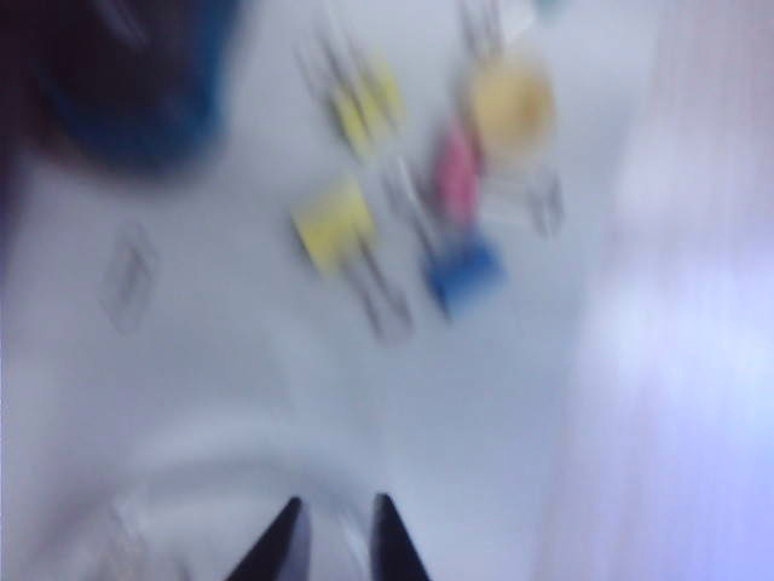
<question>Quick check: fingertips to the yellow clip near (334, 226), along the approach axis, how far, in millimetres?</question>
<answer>Around 111mm.</answer>
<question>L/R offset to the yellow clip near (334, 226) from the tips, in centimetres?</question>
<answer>Left 1.3cm.</answer>
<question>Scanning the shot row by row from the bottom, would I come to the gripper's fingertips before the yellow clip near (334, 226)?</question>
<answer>Yes.</answer>
